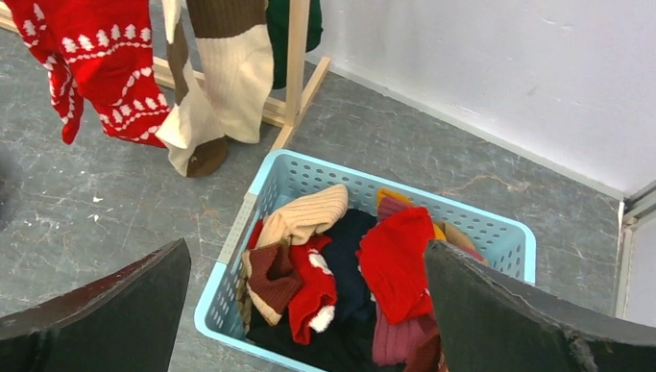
- the point at (x=487, y=41) compared to the point at (x=136, y=340), nearer: the point at (x=136, y=340)
- the point at (x=36, y=44) distance to camera: 13.2in
- the point at (x=509, y=103) camera distance: 23.3in
- less depth (the point at (x=652, y=23) vs the point at (x=325, y=267)): the point at (x=325, y=267)
- depth of the point at (x=324, y=361): 14.3in
